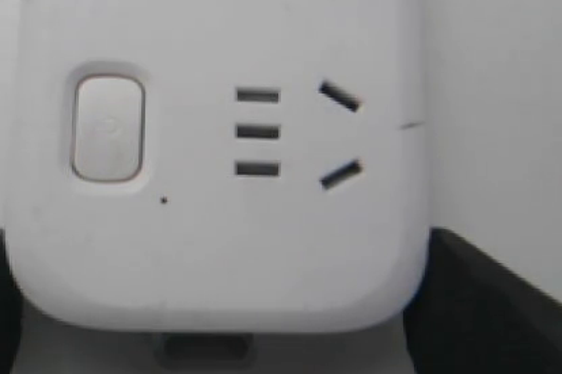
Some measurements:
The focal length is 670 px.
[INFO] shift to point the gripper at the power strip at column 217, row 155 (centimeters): 0.1 left, 2.9 up
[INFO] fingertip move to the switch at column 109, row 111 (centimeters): 1.9 left, 3.6 up, 0.3 forward
